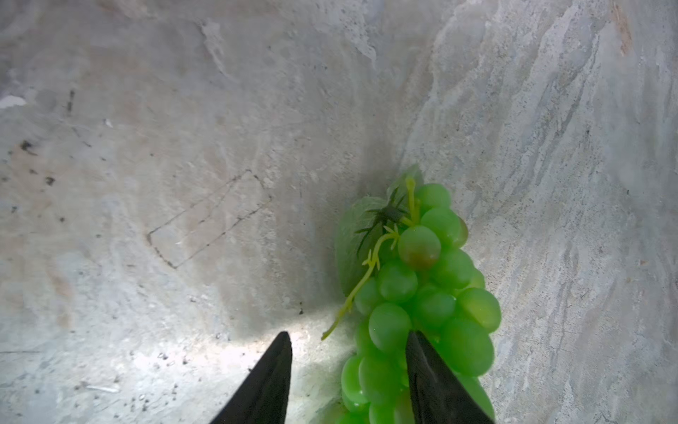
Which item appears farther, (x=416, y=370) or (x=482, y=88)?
(x=482, y=88)

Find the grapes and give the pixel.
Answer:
[422, 293]

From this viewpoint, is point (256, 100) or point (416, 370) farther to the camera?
point (256, 100)

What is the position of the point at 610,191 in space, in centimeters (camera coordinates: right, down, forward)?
(22.7, -1.4, 20.6)

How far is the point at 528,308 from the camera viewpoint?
7.12 inches

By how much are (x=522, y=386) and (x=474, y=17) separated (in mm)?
252

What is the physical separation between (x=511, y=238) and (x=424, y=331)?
118 millimetres

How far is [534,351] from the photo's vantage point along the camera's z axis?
0.185 metres

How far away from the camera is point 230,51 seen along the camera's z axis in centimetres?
11.5

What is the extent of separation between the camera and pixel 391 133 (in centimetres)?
14.2

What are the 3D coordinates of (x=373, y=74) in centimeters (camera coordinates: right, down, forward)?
(1.4, -7.3, 13.7)

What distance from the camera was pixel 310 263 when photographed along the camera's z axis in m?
0.130

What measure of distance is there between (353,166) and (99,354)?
142mm

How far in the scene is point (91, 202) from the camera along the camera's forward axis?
10.1 centimetres

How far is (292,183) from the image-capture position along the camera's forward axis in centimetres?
12.6

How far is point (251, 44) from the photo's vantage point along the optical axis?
118 millimetres

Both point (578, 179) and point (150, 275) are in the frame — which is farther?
point (578, 179)

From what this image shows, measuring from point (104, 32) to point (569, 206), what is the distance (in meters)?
0.302
